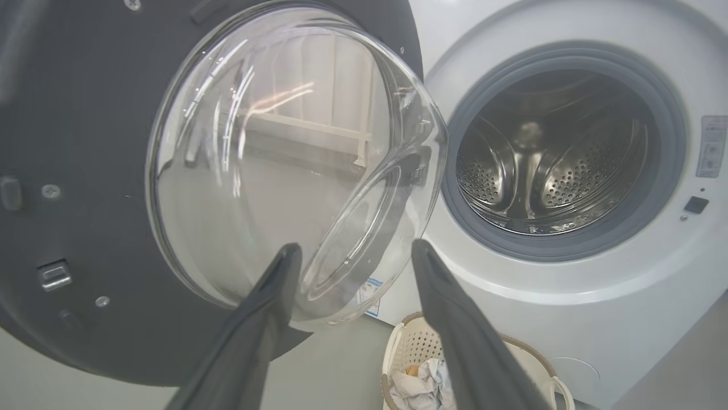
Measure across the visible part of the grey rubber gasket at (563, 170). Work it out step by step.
True size ≈ 32.7 cm
Edges: (554, 261), (576, 42)
Size in pixels = √((576 - 554)² + (261 - 42)²) = 220 px
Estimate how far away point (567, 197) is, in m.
0.67
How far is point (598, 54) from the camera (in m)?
0.33
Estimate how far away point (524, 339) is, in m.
0.53
